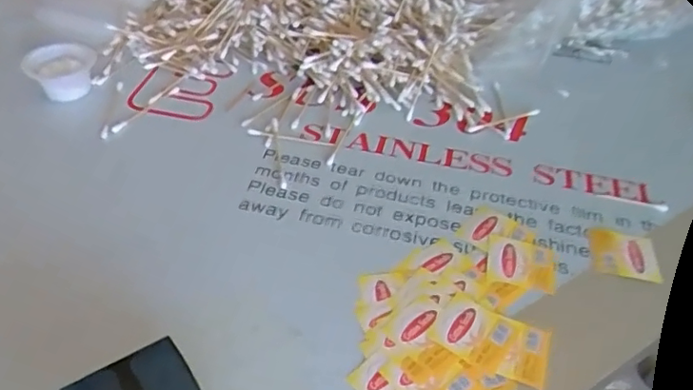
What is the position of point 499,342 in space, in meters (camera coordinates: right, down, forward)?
(0.087, 0.085, 0.335)

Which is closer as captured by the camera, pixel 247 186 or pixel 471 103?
pixel 247 186

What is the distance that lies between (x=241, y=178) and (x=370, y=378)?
0.18 m

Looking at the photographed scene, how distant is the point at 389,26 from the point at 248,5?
5.11 inches

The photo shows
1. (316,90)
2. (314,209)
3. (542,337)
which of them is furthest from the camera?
(316,90)

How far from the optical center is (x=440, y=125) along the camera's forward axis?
0.49 metres

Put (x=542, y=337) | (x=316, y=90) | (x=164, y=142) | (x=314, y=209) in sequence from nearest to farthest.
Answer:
(x=542, y=337) → (x=314, y=209) → (x=164, y=142) → (x=316, y=90)

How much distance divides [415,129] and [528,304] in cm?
17.8

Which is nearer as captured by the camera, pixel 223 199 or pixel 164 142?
pixel 223 199

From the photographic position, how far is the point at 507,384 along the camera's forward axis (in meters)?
0.32

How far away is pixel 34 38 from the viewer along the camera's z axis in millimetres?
543

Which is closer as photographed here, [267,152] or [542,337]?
[542,337]

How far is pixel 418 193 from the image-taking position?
1.389 feet

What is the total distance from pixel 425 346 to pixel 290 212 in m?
0.13

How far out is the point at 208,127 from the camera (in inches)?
18.13

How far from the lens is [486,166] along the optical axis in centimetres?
45.0

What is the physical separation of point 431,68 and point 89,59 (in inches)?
11.10

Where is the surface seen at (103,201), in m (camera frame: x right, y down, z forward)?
(-0.180, 0.005, 0.433)

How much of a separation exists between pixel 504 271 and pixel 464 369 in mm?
79

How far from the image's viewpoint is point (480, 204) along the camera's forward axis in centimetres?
41.9

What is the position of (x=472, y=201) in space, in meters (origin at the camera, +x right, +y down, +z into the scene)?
(0.090, 0.004, 0.420)

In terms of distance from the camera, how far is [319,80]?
49.3 cm

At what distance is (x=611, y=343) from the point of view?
33.6cm
